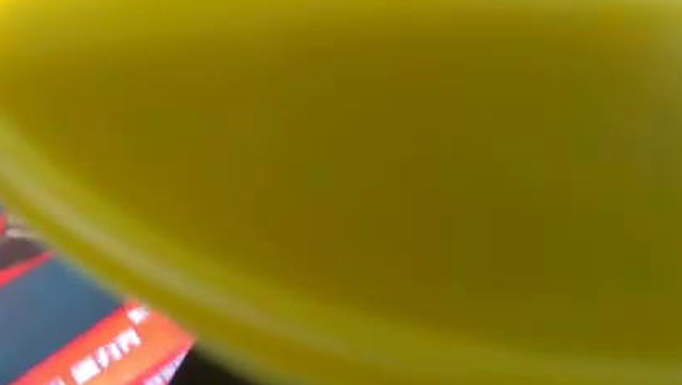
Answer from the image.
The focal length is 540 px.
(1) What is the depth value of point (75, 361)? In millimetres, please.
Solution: approximately 267 millimetres
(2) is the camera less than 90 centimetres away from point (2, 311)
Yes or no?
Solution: yes
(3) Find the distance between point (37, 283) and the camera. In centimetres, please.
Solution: approximately 42.3 centimetres
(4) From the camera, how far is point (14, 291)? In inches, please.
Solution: approximately 16.5 inches
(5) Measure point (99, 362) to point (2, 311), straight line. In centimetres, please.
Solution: approximately 19.0 centimetres
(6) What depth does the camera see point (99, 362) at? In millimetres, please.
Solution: approximately 267 millimetres
